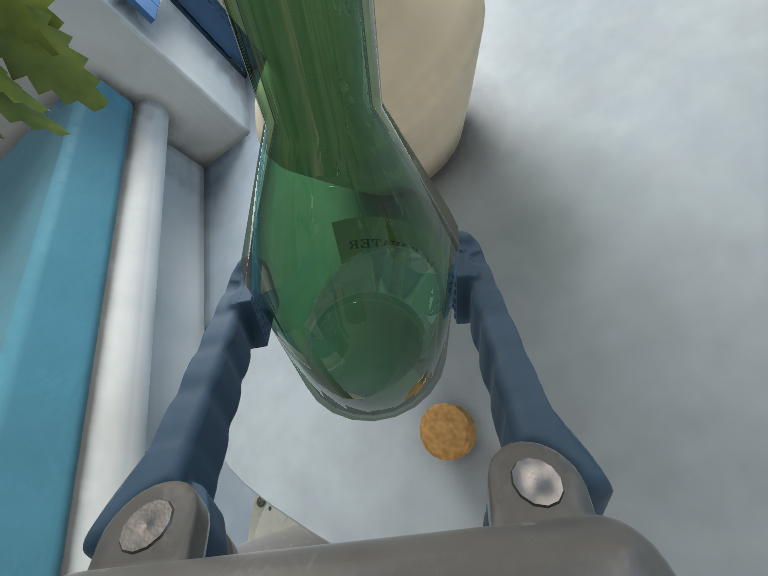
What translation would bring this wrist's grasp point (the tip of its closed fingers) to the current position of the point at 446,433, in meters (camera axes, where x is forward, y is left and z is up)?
(0.072, -0.059, -0.116)

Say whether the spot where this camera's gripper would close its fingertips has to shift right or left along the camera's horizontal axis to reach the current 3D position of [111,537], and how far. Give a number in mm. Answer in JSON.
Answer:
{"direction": "left", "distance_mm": 39}

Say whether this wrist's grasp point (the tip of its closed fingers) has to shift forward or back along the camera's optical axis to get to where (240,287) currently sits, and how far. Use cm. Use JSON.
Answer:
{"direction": "back", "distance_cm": 2.6}

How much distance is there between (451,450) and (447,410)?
0.089ft

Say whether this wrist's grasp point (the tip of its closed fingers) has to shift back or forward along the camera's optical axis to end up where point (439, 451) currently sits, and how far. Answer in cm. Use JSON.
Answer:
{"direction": "forward", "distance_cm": 7.1}

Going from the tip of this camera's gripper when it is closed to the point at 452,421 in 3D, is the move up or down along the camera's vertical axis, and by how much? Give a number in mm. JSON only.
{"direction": "down", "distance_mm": 107}

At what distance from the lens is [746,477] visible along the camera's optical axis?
0.200 m

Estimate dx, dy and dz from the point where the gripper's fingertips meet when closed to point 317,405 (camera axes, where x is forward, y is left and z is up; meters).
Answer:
(0.175, 0.056, -0.131)

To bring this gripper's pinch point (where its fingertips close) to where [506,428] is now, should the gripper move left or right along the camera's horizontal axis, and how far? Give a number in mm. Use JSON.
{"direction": "right", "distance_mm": 44}

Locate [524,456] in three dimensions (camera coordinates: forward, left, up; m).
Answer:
(0.069, -0.029, -0.035)

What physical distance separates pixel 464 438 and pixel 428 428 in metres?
0.028

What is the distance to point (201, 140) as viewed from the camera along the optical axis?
1.475 m

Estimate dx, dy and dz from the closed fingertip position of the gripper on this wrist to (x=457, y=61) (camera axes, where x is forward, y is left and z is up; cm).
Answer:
(7.2, -6.7, 15.9)

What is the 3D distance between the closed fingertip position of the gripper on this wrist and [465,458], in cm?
19.2

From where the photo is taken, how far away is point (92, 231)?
0.920 metres

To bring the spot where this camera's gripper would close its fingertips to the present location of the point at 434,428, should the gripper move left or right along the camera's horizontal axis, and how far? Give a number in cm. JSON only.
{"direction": "right", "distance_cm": 5.1}

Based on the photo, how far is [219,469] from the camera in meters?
0.097

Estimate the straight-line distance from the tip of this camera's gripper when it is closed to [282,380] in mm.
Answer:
257

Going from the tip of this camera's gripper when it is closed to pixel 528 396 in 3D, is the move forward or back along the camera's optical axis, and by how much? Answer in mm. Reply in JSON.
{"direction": "back", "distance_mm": 91}

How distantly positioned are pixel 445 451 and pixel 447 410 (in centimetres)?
2.8
